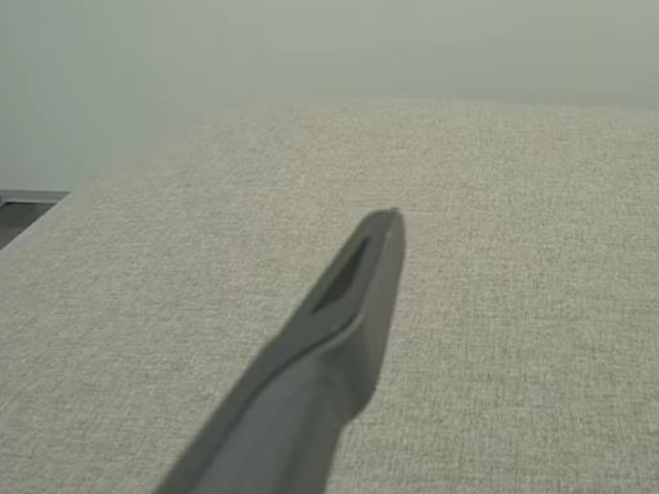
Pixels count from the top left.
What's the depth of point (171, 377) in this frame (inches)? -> 10.8 inches
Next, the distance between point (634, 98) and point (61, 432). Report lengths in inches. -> 27.0 inches
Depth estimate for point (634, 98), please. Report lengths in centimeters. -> 70.1 centimeters
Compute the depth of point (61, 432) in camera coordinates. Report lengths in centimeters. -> 26.5 centimeters
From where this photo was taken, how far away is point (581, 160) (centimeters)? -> 35.1 centimeters
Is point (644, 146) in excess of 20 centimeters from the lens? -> yes
